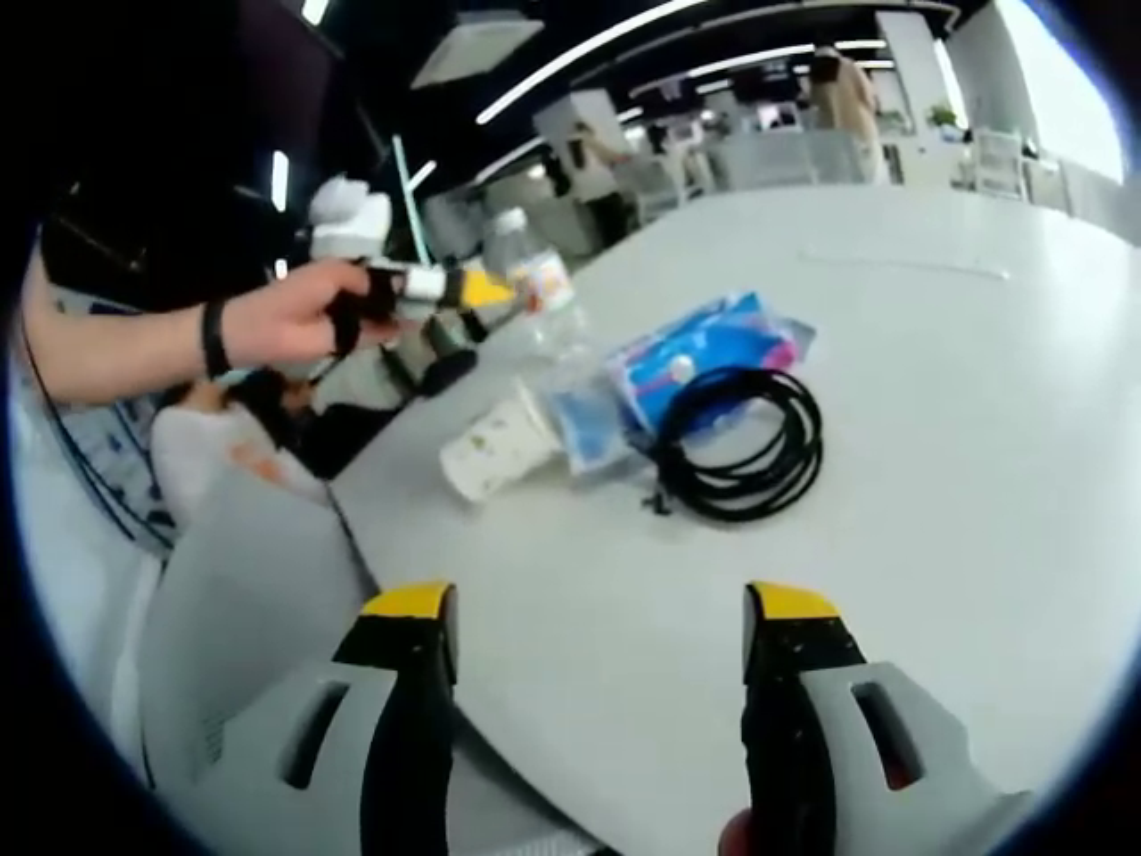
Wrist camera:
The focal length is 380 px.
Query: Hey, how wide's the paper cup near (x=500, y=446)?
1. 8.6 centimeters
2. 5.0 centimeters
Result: 2. 5.0 centimeters
